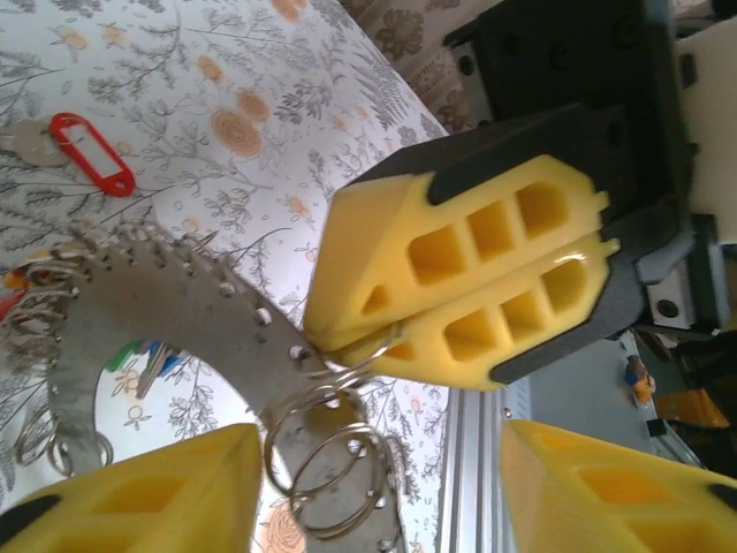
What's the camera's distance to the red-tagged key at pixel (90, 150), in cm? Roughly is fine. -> about 23 centimetres
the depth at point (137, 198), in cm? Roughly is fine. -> about 24 centimetres
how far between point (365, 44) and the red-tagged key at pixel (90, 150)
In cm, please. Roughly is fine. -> about 43 centimetres
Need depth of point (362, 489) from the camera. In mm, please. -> about 92 millimetres
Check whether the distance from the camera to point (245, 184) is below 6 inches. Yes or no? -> no
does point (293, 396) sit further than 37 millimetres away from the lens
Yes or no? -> yes
